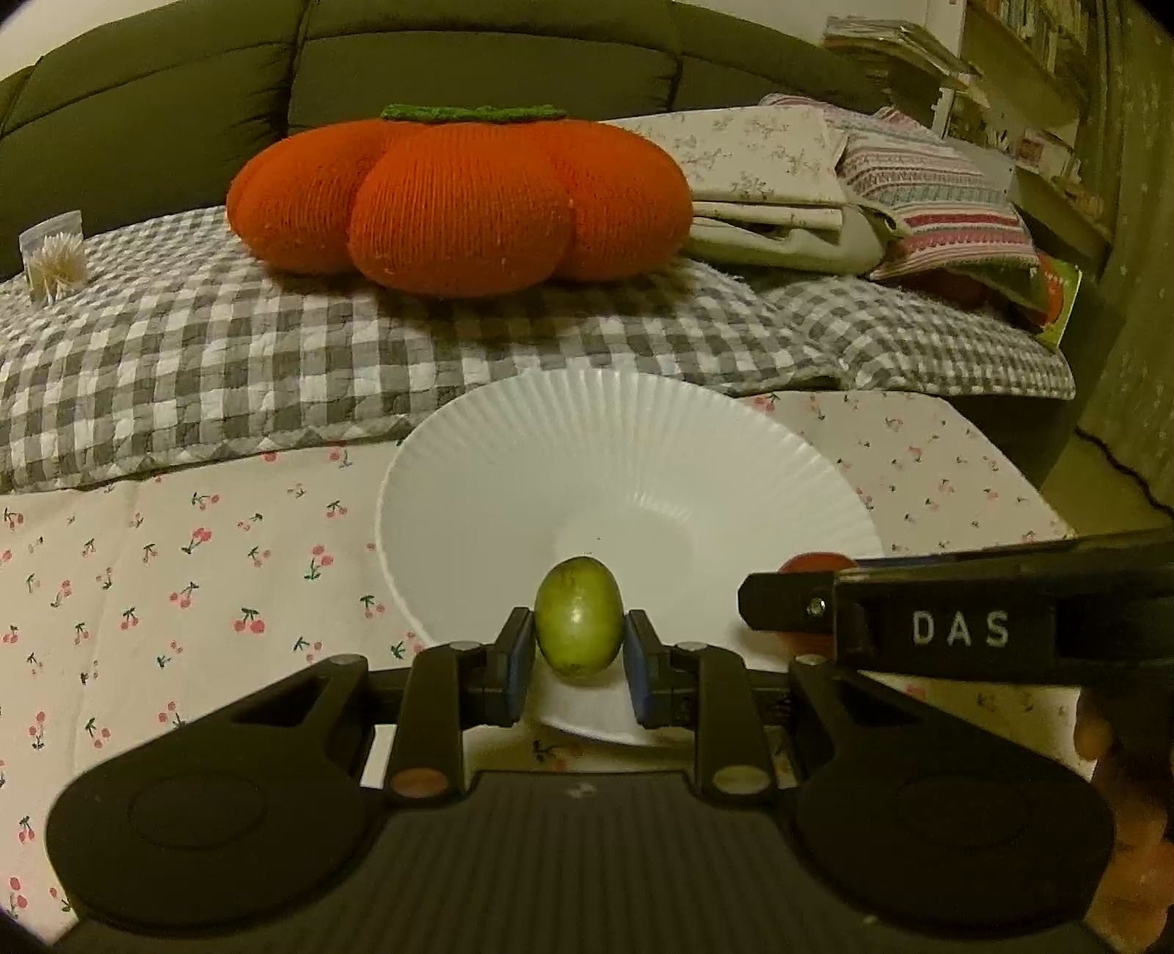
<question>Quick one: the oval green fruit at 577,604 wider than 1.1 cm?</question>
<answer>Yes</answer>
<question>Using the wrist camera's axes, express the position of the oval green fruit at 577,604 relative to the orange pumpkin-shaped cushion at 454,210 as left/right, up/down and forward/back distances. (in centimeters)</question>
<answer>Right 6.5 cm / down 17.9 cm / back 11.5 cm</answer>
